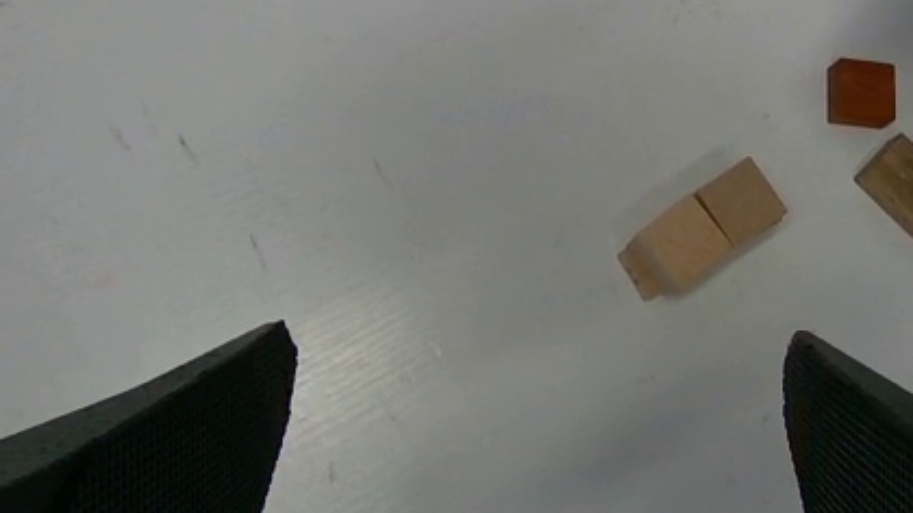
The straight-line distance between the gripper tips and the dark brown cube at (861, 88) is 32 cm.
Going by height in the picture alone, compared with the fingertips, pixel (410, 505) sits lower.
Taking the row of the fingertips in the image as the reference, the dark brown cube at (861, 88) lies above it.
